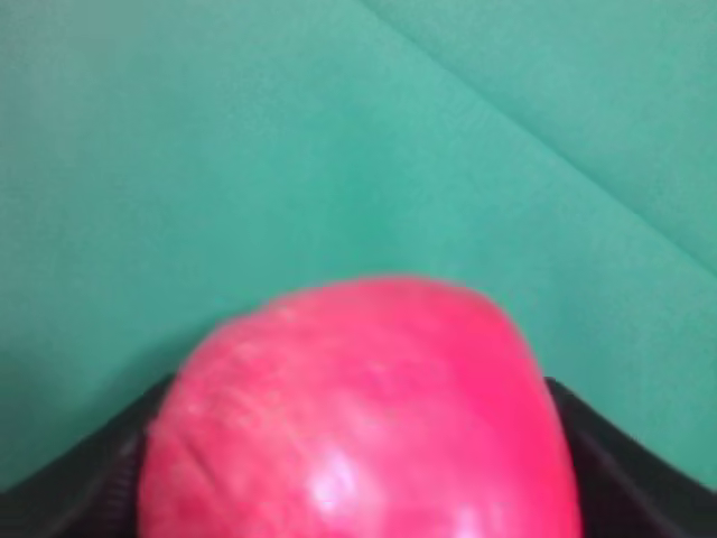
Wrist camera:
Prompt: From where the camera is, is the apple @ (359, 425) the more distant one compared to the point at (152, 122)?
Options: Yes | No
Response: No

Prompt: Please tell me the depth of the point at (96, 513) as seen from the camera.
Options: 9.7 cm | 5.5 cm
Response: 9.7 cm

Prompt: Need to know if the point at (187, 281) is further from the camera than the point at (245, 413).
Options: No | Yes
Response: Yes

